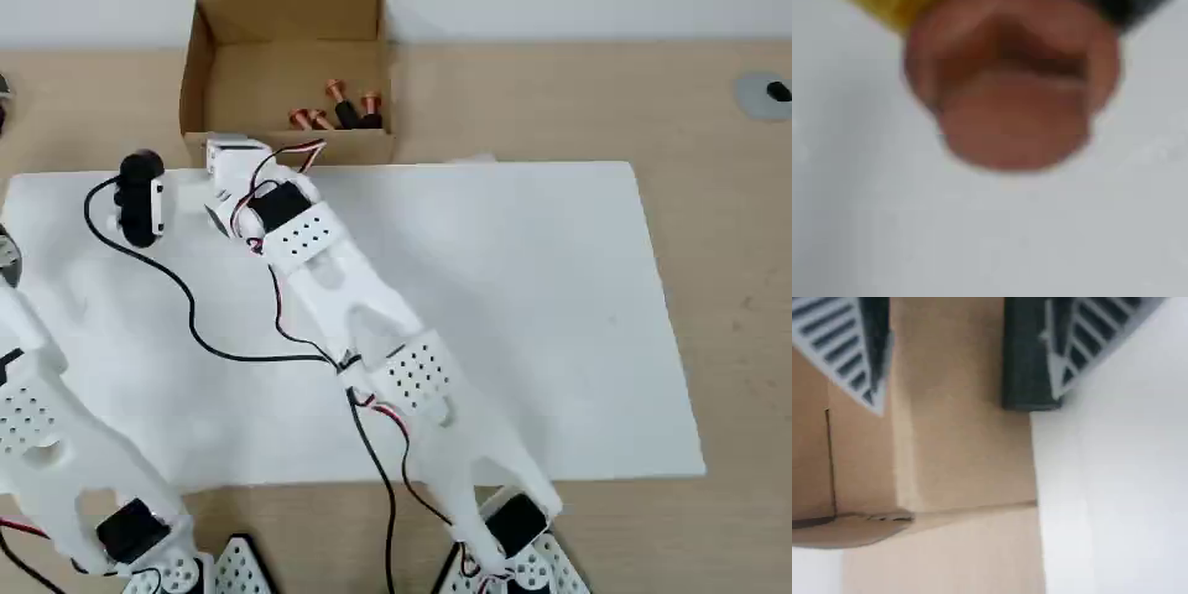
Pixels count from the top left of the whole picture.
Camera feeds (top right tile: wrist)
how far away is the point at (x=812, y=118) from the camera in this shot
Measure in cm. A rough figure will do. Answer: That's 17 centimetres.
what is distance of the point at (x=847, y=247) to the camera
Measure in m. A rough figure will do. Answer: Close to 0.19 metres.
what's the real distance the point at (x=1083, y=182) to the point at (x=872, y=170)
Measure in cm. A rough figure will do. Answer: Around 7 centimetres.
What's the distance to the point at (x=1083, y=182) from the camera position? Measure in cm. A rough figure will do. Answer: Depth: 17 centimetres.
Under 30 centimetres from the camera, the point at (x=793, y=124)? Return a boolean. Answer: True
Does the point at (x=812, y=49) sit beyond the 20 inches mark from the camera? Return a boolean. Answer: False
